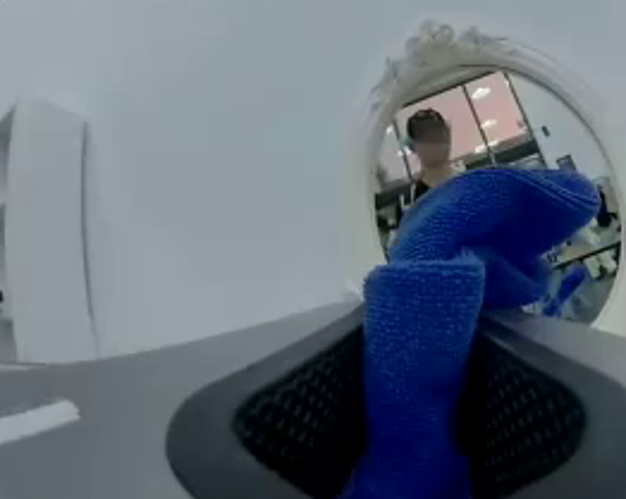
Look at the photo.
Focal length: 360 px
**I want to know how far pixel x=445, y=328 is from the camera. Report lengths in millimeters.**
Roughly 87 millimeters

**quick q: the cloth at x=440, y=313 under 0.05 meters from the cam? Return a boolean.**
False

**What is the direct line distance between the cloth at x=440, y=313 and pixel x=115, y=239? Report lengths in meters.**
Roughly 1.179 meters

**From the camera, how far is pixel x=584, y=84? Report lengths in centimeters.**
Roughly 46.0 centimeters

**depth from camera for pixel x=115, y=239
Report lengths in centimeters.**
Roughly 109.4 centimeters

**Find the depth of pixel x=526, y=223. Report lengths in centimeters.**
Roughly 8.9 centimeters

